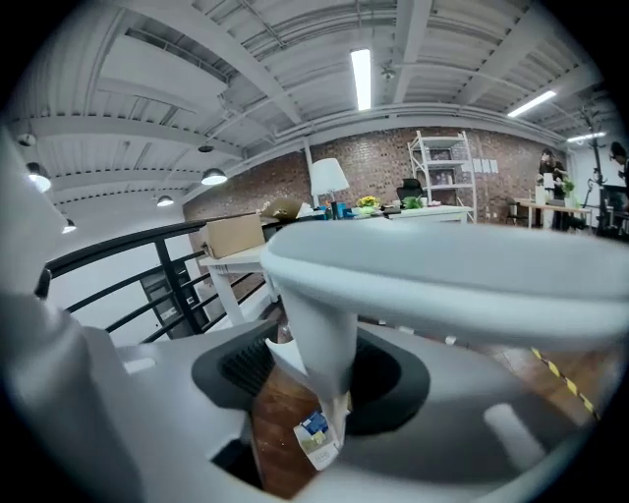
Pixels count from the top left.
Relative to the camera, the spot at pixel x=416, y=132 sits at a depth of 224.5 centimeters.
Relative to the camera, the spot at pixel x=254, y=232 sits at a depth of 60.7 centimeters.
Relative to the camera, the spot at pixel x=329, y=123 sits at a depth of 243.5 centimeters.
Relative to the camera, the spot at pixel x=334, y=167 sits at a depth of 72.8 centimeters.
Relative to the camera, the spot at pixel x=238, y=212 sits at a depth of 411.1 centimeters.
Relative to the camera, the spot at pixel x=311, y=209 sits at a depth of 134.3 centimeters.
